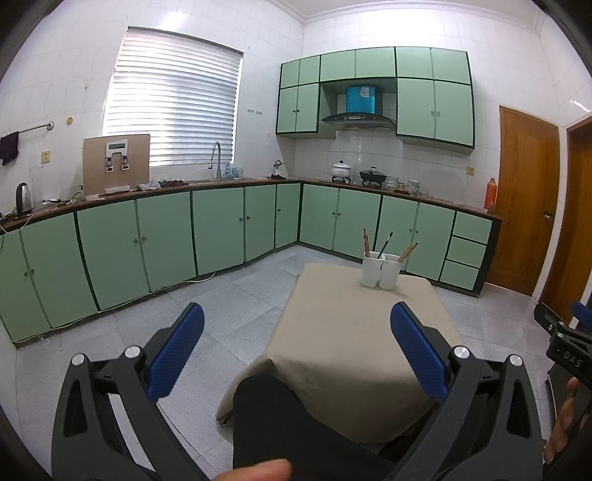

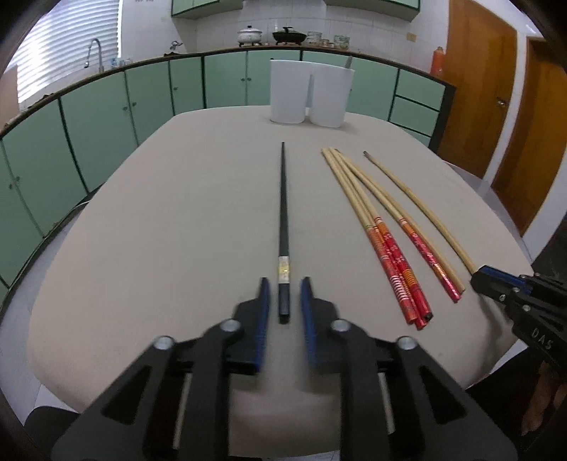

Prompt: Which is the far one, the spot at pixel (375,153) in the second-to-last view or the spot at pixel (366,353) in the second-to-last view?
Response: The spot at pixel (375,153) in the second-to-last view.

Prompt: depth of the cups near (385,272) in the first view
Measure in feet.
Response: 2.7 ft.

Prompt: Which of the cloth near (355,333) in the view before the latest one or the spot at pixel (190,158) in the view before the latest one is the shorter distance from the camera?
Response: The cloth near (355,333) in the view before the latest one.

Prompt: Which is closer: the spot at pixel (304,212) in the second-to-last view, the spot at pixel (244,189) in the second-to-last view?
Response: The spot at pixel (244,189) in the second-to-last view.

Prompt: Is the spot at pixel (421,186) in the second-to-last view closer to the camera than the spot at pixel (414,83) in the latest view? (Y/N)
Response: N.

